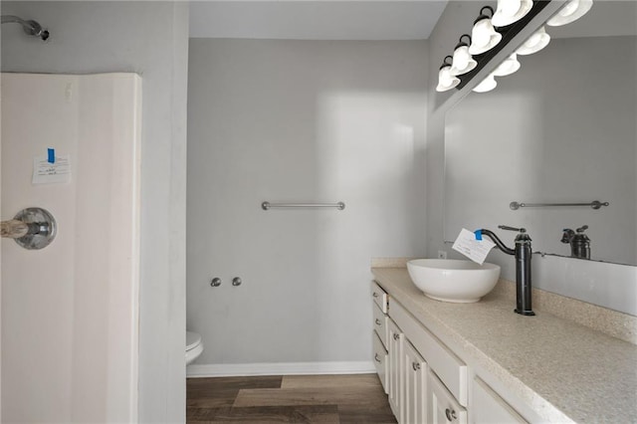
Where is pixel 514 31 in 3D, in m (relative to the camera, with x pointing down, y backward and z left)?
(-0.75, -1.34, -0.81)

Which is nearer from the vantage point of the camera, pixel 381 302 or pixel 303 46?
pixel 381 302

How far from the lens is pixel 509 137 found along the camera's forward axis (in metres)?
1.41

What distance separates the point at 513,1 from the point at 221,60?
6.06 ft

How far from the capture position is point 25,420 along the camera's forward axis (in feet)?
3.67

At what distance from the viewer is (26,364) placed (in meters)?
1.12

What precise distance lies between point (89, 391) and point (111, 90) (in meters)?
1.05

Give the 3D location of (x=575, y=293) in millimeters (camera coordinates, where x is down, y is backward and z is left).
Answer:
(270, -1075, -856)

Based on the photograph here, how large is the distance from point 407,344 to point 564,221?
2.57 feet

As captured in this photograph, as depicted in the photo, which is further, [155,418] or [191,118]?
[191,118]

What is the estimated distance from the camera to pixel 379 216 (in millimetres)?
2350

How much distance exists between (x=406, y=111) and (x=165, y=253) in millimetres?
1907

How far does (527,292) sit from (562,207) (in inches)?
12.6

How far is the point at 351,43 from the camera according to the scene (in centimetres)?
236

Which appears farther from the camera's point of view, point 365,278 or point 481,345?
point 365,278

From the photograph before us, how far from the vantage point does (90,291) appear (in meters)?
1.12

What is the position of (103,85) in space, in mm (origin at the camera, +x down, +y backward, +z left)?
(-443, -1130, 753)

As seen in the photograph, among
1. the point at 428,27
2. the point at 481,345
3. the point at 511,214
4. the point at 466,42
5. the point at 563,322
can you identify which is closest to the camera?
the point at 481,345

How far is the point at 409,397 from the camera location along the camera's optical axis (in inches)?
55.0

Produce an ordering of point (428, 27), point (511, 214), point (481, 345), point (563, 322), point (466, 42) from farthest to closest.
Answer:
point (428, 27) > point (466, 42) > point (511, 214) > point (563, 322) > point (481, 345)

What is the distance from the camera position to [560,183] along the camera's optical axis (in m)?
1.13

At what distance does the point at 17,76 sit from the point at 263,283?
1678 mm

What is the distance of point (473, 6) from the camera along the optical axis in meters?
1.67
